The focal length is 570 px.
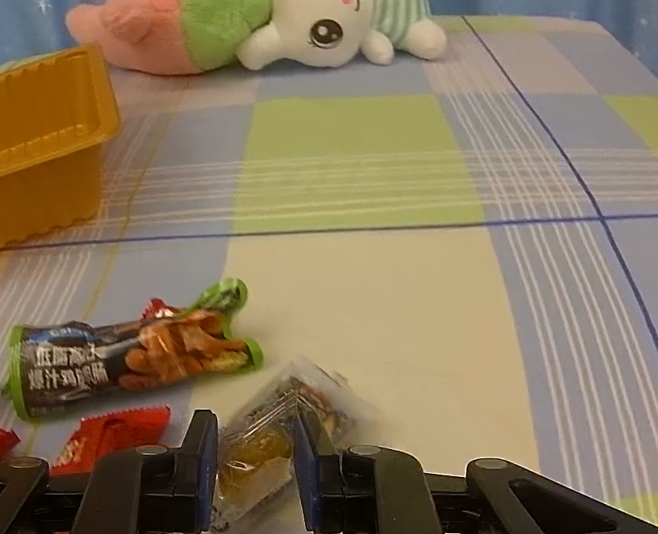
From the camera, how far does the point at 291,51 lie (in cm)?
49.8

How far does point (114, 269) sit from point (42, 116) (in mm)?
227

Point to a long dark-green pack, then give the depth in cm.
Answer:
(131, 362), 23.4 cm

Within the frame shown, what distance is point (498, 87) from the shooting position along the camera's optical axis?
468 millimetres

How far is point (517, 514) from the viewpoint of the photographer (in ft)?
0.241

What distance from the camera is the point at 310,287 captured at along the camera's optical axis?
30.0cm

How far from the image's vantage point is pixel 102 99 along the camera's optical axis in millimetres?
347

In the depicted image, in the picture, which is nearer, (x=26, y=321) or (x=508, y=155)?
(x=26, y=321)

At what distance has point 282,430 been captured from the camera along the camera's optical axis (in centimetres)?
20.5

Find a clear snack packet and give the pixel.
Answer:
(258, 454)

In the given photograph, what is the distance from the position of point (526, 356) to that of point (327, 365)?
93 mm

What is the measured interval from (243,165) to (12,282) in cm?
17.5

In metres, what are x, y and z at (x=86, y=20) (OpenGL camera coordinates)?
(-0.256, 0.273, -0.551)

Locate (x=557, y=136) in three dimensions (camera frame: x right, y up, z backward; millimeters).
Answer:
(172, 97, -401)

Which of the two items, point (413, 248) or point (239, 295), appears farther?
point (413, 248)

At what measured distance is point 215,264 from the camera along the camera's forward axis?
12.56 inches

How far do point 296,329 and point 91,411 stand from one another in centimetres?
10.6

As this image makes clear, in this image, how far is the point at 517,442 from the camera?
221mm

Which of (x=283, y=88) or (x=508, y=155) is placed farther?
(x=283, y=88)
